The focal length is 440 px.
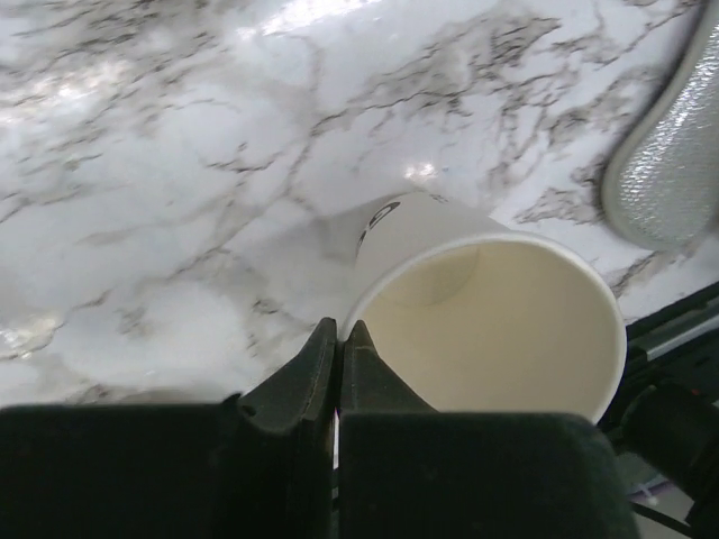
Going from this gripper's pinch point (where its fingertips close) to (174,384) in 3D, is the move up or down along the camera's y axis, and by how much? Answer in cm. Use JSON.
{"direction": "down", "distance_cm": 3.7}

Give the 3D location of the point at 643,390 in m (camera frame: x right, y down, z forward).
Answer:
(0.213, 0.087, 0.330)

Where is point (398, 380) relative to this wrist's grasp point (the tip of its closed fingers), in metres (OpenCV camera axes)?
(0.014, 0.004, -0.056)

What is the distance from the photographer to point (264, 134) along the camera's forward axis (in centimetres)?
19.4

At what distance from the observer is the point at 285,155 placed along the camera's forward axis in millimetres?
200

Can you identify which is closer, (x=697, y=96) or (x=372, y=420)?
(x=372, y=420)

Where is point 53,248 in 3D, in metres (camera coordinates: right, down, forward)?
(-0.131, -0.011, 0.184)

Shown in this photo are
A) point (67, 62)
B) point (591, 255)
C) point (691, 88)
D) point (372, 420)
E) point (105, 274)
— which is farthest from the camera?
point (591, 255)

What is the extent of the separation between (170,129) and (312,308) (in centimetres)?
10.7

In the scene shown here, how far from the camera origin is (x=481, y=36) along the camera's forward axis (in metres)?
0.208

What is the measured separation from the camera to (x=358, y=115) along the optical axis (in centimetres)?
20.3

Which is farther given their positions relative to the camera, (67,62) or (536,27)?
(536,27)

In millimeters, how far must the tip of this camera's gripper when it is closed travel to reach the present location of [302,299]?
83

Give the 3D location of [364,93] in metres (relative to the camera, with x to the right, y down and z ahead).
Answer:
(0.001, -0.083, 0.201)

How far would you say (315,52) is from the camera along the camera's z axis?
18.8 centimetres

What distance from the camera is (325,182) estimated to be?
0.210m

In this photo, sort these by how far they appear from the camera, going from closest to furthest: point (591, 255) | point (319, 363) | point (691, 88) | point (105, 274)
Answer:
point (319, 363), point (105, 274), point (691, 88), point (591, 255)

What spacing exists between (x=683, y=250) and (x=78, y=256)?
367mm

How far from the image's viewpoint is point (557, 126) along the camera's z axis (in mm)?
238

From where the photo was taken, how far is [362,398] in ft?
0.270

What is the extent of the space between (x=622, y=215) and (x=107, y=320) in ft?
0.932

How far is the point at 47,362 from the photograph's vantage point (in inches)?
7.86

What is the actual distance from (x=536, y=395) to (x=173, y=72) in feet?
0.620

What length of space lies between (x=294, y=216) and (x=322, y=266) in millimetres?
30

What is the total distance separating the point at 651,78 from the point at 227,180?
238mm

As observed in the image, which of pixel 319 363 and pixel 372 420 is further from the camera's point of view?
pixel 319 363

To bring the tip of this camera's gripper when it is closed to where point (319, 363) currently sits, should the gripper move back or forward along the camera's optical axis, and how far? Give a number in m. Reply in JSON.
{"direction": "back", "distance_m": 0.046}
